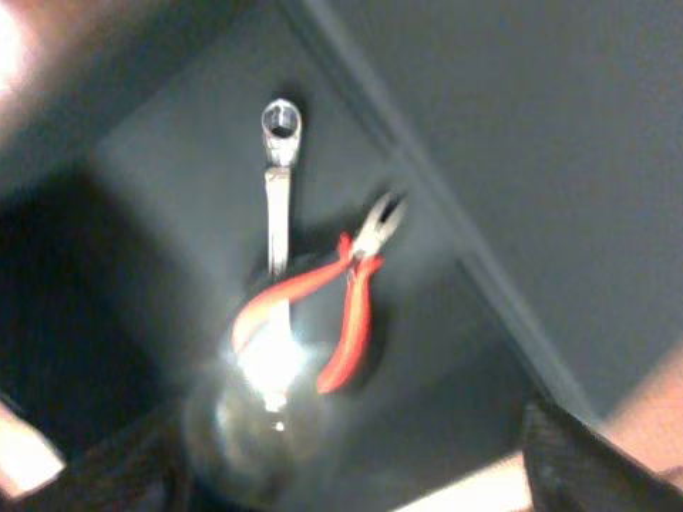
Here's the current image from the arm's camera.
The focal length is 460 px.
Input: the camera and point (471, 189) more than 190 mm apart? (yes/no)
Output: No.
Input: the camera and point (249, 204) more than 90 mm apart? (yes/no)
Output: Yes.
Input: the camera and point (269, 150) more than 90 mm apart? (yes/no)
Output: Yes.
